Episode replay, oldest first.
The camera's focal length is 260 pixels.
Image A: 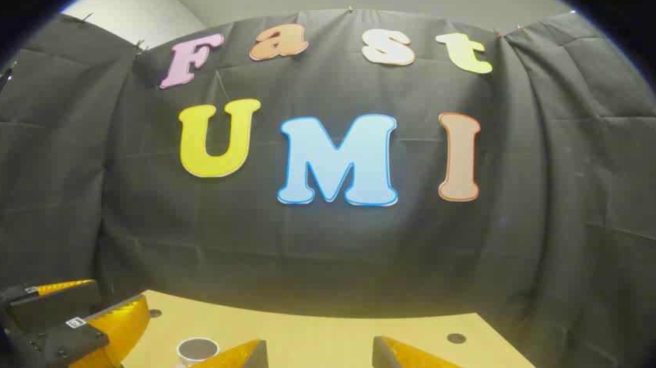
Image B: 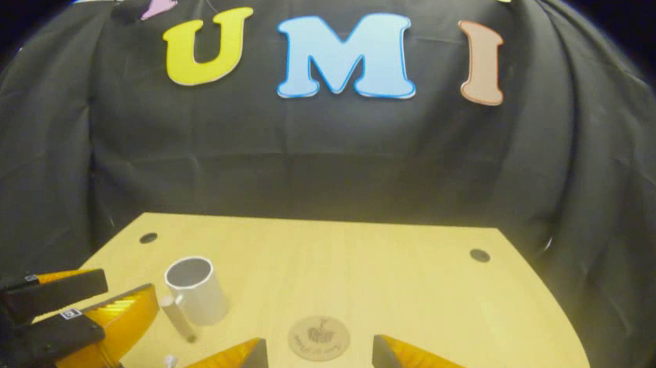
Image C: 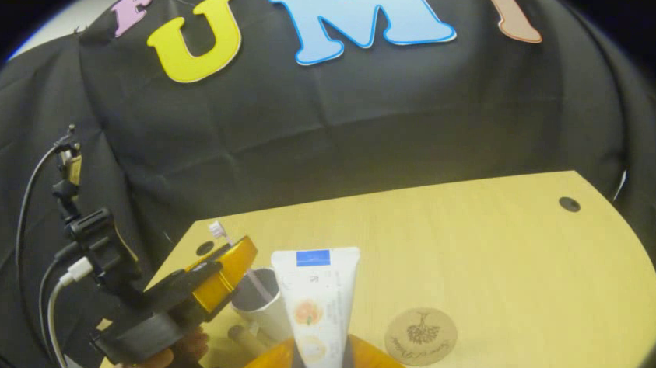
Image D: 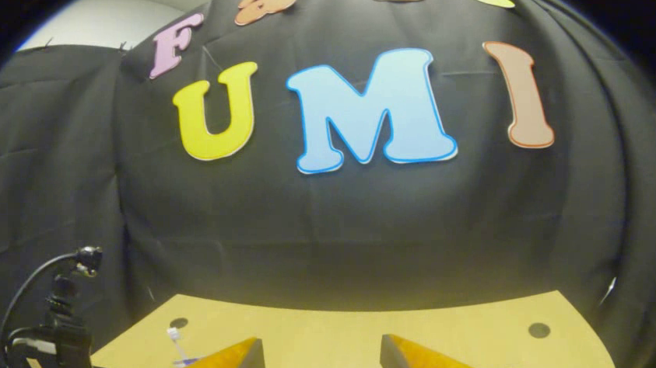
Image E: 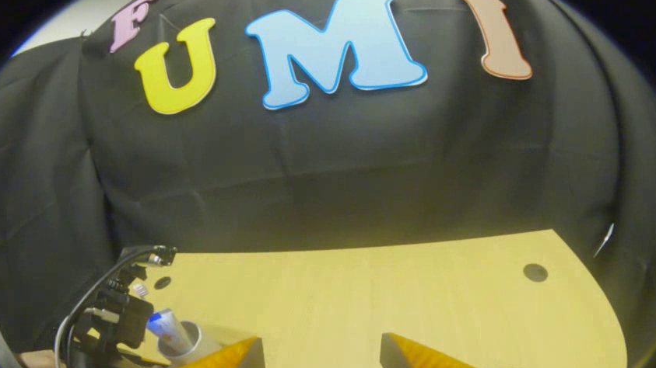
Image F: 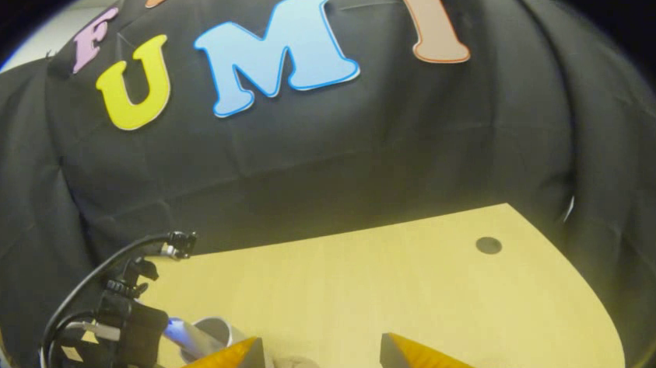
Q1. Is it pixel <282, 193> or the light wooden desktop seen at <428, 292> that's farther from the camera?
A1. pixel <282, 193>

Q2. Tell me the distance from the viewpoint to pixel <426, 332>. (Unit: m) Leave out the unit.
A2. 0.268

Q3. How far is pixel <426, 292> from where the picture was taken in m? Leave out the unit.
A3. 0.342

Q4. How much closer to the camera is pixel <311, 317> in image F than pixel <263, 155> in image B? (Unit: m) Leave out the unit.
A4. 0.346

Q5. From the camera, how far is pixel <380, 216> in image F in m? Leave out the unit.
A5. 0.591

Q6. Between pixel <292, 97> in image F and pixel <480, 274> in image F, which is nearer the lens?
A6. pixel <480, 274> in image F

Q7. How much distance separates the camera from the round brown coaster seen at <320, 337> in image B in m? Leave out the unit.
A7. 0.297

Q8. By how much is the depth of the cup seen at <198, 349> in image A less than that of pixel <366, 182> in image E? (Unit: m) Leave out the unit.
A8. 0.244

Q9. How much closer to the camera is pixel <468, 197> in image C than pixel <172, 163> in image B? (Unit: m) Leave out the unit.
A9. 0.232

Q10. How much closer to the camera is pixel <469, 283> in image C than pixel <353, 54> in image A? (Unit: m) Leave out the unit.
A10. 0.513

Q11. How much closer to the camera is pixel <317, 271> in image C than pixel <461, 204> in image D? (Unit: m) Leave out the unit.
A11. 0.379

